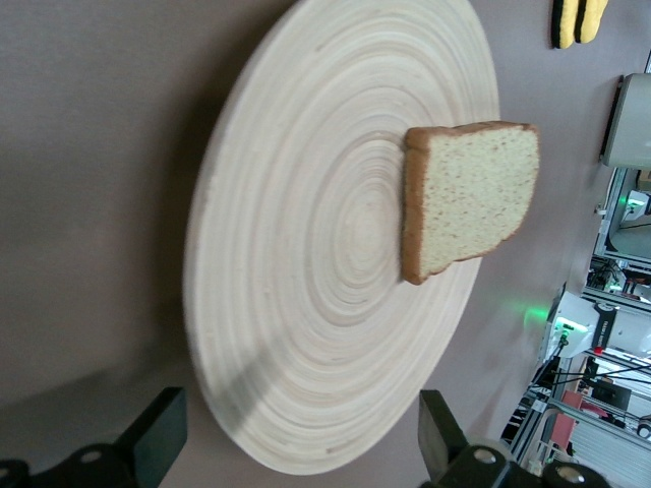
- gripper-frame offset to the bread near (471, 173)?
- 11.6cm right; 10.7cm up; 13.9cm forward
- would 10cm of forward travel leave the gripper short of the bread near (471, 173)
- Yes
